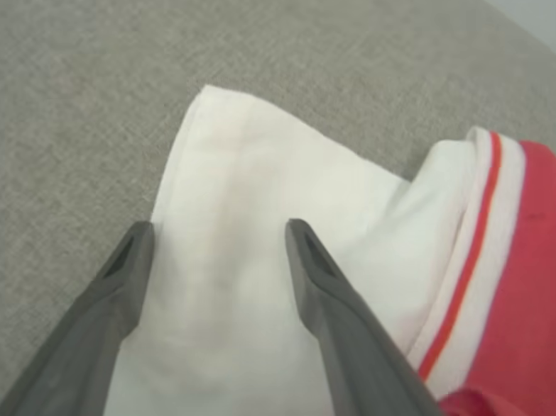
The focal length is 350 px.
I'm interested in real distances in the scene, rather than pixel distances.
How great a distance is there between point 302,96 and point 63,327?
0.107 metres

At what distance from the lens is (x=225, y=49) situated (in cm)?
12.9

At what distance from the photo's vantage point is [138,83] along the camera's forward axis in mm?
116

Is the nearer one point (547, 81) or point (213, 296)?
point (213, 296)

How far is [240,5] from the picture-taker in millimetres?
139

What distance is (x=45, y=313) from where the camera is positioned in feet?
0.286

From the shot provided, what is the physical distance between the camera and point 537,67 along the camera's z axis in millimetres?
179

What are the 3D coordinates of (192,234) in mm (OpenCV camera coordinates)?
(-26, 8, 104)

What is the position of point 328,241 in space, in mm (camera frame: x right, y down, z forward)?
(16, 11, 117)

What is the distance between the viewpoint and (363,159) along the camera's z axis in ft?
0.424

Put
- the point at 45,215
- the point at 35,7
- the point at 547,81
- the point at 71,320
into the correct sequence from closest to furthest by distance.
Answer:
the point at 71,320 → the point at 45,215 → the point at 35,7 → the point at 547,81

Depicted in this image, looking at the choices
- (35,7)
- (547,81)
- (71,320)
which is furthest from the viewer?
(547,81)

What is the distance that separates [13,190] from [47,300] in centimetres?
3.5

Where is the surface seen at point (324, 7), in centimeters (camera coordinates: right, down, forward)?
(1.9, -8.4, 15.1)

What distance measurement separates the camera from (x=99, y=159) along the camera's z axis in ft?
0.340

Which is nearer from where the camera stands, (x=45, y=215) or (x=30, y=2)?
(x=45, y=215)

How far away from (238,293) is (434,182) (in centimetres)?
7.8

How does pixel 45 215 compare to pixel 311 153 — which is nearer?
pixel 45 215

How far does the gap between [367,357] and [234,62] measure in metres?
0.108

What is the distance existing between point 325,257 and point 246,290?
0.028 meters

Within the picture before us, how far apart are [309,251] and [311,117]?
0.183 ft

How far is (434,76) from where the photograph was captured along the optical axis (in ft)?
0.504

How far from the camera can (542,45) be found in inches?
7.49
